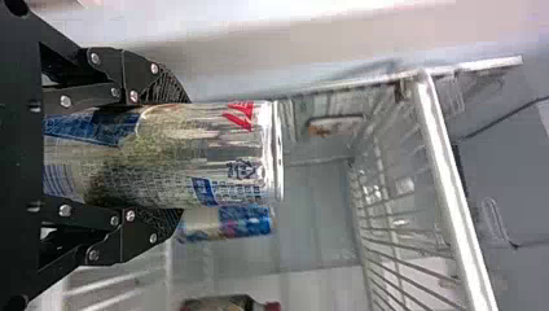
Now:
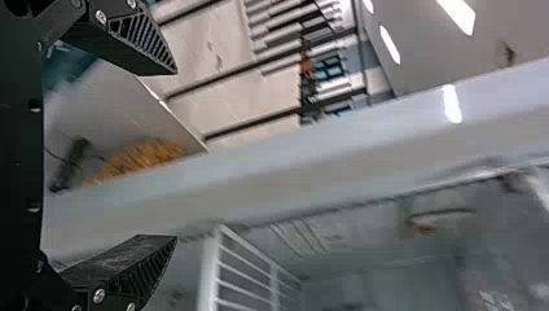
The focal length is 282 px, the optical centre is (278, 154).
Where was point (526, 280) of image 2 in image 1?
[393, 178]
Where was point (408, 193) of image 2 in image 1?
[308, 92]
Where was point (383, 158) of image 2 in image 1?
[278, 47]
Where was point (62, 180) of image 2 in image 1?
out of view
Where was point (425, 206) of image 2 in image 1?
[323, 109]
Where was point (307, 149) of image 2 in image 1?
[183, 23]
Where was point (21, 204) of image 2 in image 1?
on the gripper
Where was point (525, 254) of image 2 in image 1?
[397, 157]
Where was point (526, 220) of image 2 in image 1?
[405, 127]
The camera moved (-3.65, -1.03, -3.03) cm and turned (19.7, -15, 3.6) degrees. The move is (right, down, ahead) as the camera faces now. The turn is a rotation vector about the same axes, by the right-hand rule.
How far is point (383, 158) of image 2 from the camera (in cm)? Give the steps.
Match in image 1: (278, 47)
Lens distortion: small
Corrected for the turn = (278, 47) rotated by (-19.7, 15, -3.6) degrees = (348, 145)
Parallax in x = 348 - 383 = -35 px
Pixels from centre = 348 - 278 = 70 px
Depth = (focal length × move right - pixels from centre × move ahead) / parallax = (282 × (-3.65) - 70 × (-3.03)) / (-35) = (-1029.3 - (-212.1)) / (-35) = -817.2 / (-35) = 23.3 cm
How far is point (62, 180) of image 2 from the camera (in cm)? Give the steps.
Match in image 1: out of view, so can't triangulate
Estimated depth ≈ 116.3 cm
